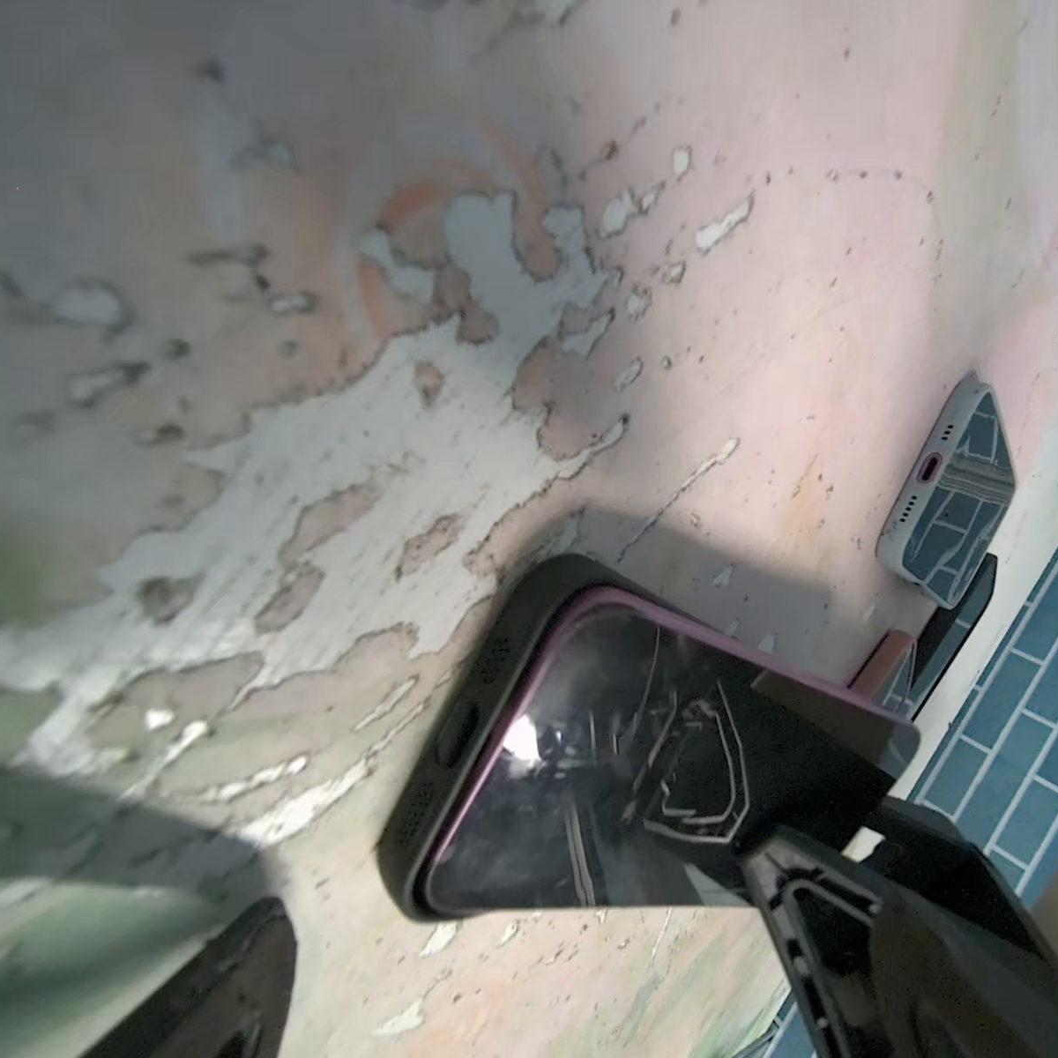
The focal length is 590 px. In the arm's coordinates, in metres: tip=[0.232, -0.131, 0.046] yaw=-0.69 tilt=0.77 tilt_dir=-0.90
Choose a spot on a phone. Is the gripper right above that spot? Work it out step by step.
Phone: at (622, 751)
Going straight down, the gripper lands at: (481, 815)
Gap right in the picture ≈ 0.031 m
Gap up in the picture ≈ -0.004 m
Picture right, in the arm's axes = (cos(yaw), sin(yaw)) = (cos(-0.69), sin(-0.69)) = (0.771, -0.637)
Picture up, in the arm's axes = (-sin(yaw), cos(yaw)) = (0.637, 0.771)
Move = gap right × picture right + gap up × picture up = 0.031 × (0.771, -0.637) + (-0.004) × (0.637, 0.771) = (0.021, -0.023) m
Goal = tip + move = (0.232, -0.131) + (0.021, -0.023) = (0.253, -0.154) m
Length of the move = √(0.021² + (-0.023)²) = 0.031 m
Lined up (within 0.02 m)? 0.031 ≥ 0.02, so no
